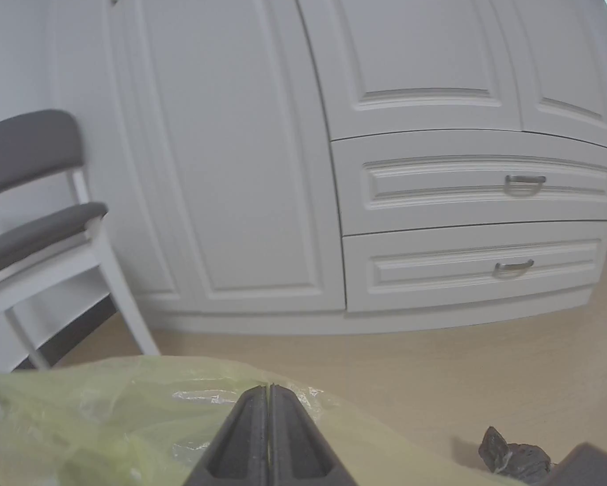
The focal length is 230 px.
Which has more distance from the camera: pixel (160, 146) or pixel (305, 328)?
Pixel (305, 328).
Depth estimate for pixel (195, 262), please. Roughly is fine.
535mm.
Tell me which of pixel (122, 117) and pixel (87, 338) sits nearer to the lens.
Pixel (122, 117).
Between pixel (195, 262) and pixel (411, 151), what's the distance? Roughly is fine.
534mm.
